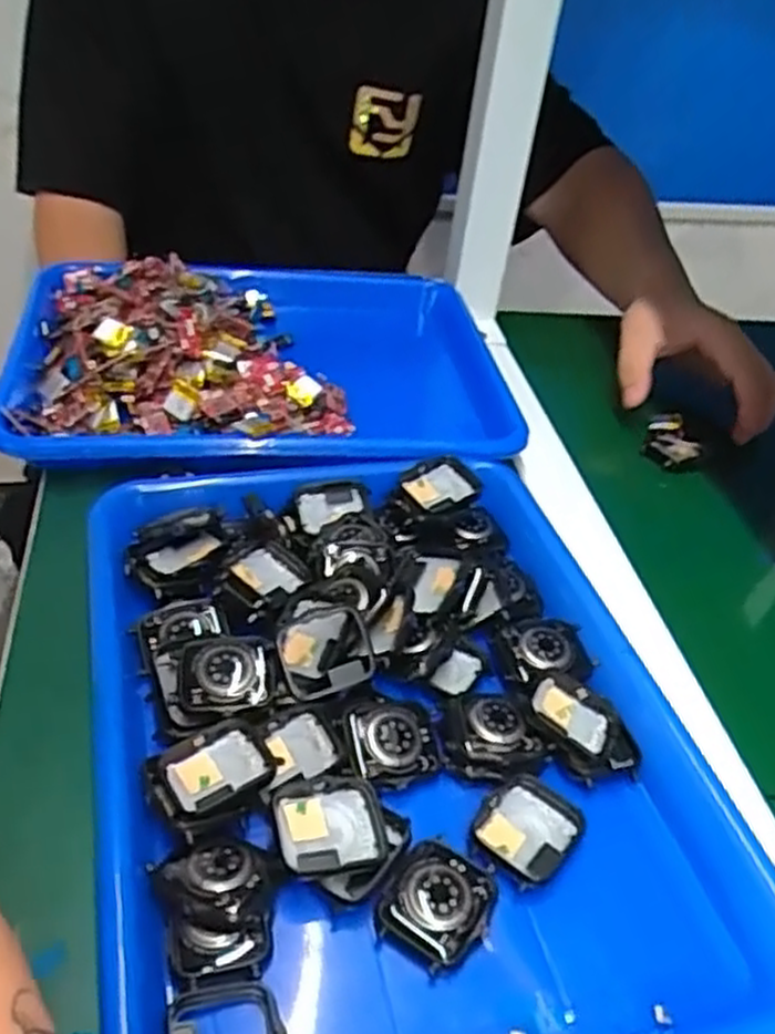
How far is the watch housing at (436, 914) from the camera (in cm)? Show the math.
Edges: (468, 859), (406, 950)
Physical size ≈ 4.2 cm
Apparent size = √((468 - 406)² + (950 - 859)²) = 110 px
Focal length ≈ 860 px
Distance = focal length × physical size / apparent size = 860 × 4.2 / 110 = 32.8 cm
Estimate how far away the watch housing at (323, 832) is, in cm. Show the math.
Edges: (275, 826), (384, 826)
Physical size ≈ 4.3 cm
Apparent size = 384 - 275 = 109 px
Distance = focal length × physical size / apparent size = 860 × 4.3 / 109 = 33.9 cm
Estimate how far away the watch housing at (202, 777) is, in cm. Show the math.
Edges: (156, 807), (266, 747)
Physical size ≈ 5.1 cm
Apparent size = √((266 - 156)² + (807 - 747)²) = 125 px
Distance = focal length × physical size / apparent size = 860 × 5.1 / 125 = 35.1 cm
